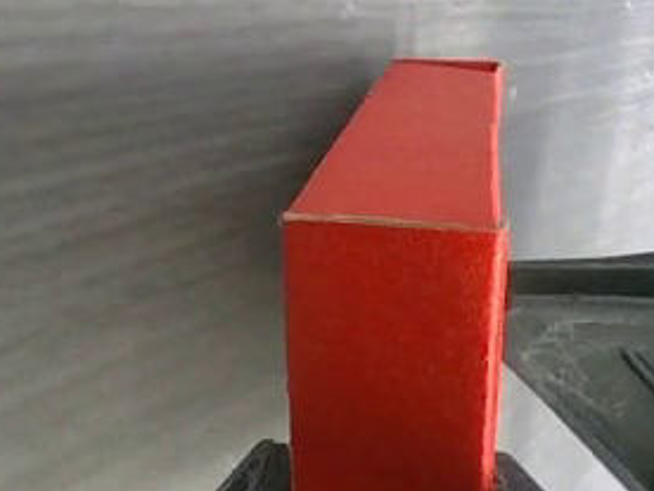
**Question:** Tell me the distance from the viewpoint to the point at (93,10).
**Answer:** The point at (93,10) sits about 15.4cm away.

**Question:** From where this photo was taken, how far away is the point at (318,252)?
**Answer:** 10.3cm, roughly.

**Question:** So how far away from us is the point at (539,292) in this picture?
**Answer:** Roughly 24.5cm from the viewpoint.

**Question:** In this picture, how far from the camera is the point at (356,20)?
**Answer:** I'd estimate 21.3cm.

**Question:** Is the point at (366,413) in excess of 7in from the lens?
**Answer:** no

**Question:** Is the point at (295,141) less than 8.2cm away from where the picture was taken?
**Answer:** no

